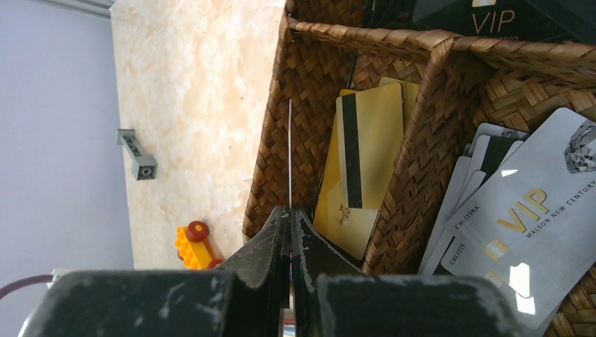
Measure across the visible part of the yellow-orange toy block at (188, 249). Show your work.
Physical size ≈ 3.7 cm
Endpoints: (179, 255), (203, 242)
Size in pixels = √((203 − 179)² + (255 − 242)²) = 27 px
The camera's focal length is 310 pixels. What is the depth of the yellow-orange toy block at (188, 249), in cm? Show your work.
Depth = focal length × physical size / size in pixels = 310 × 3.7 / 27 = 42.5 cm
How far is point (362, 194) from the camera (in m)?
0.22
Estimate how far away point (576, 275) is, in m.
0.14
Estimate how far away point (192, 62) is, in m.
0.41
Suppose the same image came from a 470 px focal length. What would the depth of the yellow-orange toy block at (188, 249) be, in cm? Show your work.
Depth = focal length × physical size / size in pixels = 470 × 3.7 / 27 = 64.4 cm
